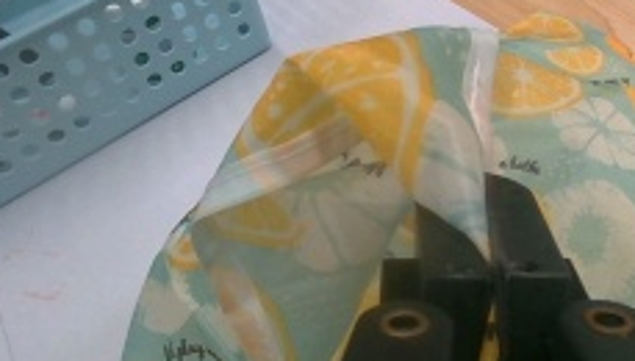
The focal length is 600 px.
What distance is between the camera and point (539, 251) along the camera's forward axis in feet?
0.264

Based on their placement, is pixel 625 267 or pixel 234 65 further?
pixel 234 65

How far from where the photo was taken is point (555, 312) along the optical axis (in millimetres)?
72

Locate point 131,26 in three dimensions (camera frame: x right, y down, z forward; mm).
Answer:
(-94, -80, 332)

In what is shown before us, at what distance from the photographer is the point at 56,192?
0.353 meters

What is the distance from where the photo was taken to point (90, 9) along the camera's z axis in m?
0.316

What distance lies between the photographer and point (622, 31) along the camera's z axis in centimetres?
34.6

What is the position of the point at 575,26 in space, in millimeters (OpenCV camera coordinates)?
(143, -86, 318)

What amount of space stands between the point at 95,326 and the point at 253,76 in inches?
6.64

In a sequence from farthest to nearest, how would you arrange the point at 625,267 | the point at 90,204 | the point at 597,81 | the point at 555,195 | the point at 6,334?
the point at 90,204 > the point at 6,334 > the point at 597,81 > the point at 555,195 > the point at 625,267

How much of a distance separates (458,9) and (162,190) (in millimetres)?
207

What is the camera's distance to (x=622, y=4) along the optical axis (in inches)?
14.28

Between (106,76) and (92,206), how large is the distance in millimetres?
70

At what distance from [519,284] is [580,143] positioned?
0.181 m

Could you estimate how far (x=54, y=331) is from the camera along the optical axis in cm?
29.2

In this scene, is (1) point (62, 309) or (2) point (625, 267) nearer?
(2) point (625, 267)

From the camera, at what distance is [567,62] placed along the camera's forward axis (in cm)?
28.6

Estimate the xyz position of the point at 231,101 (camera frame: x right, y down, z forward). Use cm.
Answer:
(-4.8, -4.6, 36.7)

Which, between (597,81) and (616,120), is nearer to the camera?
(616,120)

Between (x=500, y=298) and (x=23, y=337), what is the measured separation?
0.274 metres

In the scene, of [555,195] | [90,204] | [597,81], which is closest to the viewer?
[555,195]

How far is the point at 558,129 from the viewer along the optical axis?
0.239 m

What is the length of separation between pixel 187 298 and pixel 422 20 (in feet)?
0.802
